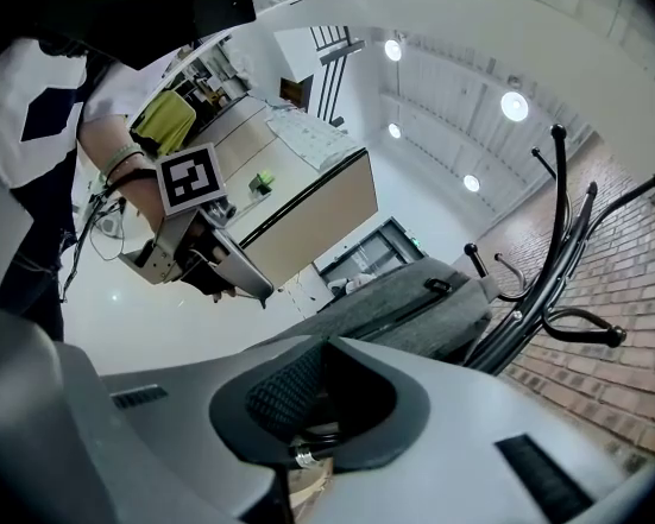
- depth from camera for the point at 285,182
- 1.28 m
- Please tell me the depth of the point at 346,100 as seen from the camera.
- 3.27 m
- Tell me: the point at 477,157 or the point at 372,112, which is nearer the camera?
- the point at 477,157
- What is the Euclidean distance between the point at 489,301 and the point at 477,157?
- 4.96 m
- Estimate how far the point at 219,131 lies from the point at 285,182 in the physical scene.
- 1.78 m
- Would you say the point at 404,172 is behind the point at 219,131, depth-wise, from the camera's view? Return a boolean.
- true
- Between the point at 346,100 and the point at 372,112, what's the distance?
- 1.01 m
